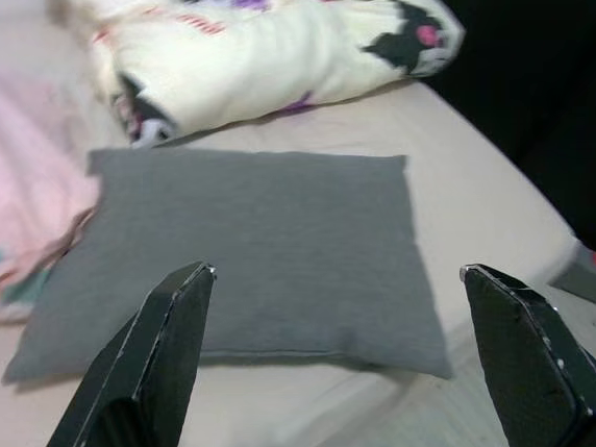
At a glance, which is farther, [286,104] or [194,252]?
[286,104]

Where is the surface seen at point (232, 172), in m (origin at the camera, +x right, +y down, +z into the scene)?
(-0.072, -0.055, 0.466)

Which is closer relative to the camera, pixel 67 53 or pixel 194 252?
pixel 194 252

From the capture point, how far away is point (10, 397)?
400 millimetres

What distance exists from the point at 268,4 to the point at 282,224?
1.722 feet

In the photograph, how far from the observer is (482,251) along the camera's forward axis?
2.015 ft

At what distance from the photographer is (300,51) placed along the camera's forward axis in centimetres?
67.8

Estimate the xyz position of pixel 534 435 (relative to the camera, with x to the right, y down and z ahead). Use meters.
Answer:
(0.043, 0.038, 0.075)

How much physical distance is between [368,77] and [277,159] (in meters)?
0.373

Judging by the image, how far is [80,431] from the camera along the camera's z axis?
6.2 cm

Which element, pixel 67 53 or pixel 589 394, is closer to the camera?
pixel 589 394

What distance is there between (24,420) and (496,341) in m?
0.443

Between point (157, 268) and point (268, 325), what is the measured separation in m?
0.114

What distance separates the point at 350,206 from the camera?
459mm

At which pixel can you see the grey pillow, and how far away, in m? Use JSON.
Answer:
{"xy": [258, 244], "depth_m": 0.415}

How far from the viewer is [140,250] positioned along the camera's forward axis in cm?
40.1

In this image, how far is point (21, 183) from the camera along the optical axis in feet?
1.342

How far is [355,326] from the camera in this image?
0.408 metres
